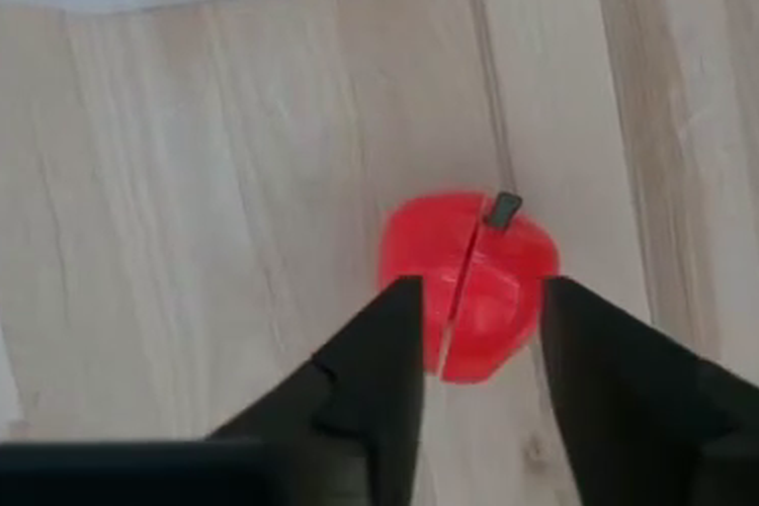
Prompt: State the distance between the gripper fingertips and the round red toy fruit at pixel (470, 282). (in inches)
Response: The fingertips are 3 in from the round red toy fruit at pixel (470, 282).

